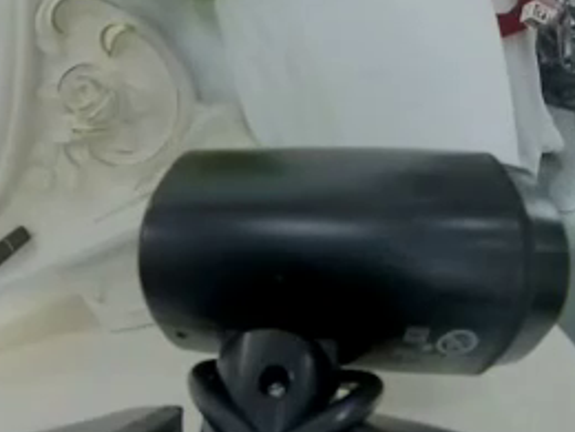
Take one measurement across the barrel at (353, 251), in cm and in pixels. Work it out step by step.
True size ≈ 6.4 cm
Opposite edges: (349, 363), (358, 150)
Size in pixels = √((358 − 349)² + (363 − 150)²) = 213 px
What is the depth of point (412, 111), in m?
0.324
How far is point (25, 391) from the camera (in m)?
0.260
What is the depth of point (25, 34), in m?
0.252
